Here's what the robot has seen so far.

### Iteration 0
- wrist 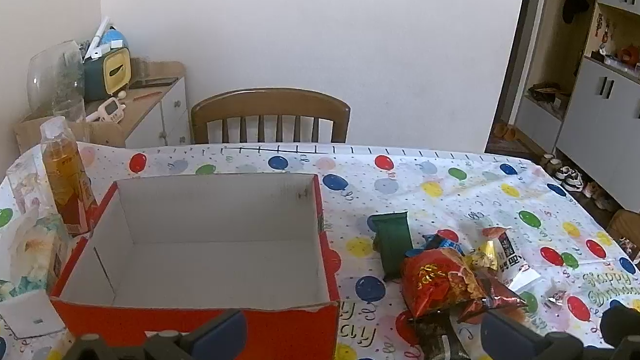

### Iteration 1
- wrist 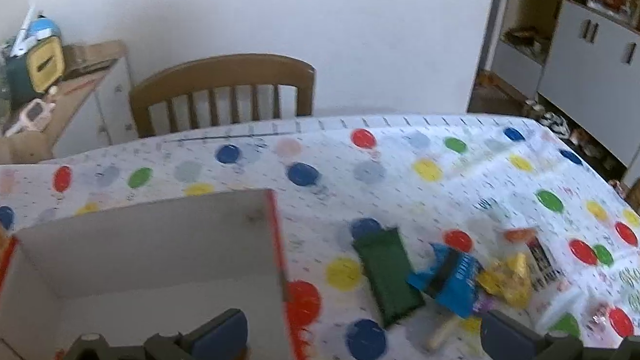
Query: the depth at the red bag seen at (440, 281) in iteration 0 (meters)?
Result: 0.377 m.
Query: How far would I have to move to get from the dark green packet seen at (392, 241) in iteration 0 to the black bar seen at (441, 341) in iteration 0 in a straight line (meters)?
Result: 0.156 m.
